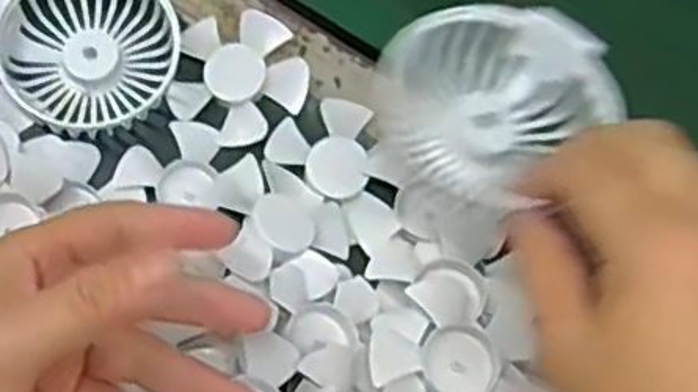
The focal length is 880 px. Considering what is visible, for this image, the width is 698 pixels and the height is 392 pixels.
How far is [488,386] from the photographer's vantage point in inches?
14.91

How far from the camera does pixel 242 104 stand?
17.29 inches

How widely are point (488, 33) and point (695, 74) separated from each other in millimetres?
280

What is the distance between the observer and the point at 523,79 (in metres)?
0.386

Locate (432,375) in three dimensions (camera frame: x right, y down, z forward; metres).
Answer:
(0.034, 0.075, 0.386)

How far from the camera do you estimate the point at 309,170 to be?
0.433 metres

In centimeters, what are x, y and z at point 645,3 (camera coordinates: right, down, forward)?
(19.5, -12.9, 61.0)

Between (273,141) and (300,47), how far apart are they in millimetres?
56

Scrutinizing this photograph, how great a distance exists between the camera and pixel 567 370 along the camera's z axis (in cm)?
28.6

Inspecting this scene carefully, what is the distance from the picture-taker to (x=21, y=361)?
0.838 feet

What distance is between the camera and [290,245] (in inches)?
15.94

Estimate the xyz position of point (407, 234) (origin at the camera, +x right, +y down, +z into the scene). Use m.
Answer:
(0.026, 0.017, 0.417)

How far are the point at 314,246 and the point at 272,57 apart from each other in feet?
0.338

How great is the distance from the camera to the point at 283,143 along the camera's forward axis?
44.2 centimetres

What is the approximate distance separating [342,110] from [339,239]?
6.5cm

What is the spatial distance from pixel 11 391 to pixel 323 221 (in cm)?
19.2

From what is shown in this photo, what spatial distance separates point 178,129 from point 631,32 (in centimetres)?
33.8

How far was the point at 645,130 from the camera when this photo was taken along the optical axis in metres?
0.307
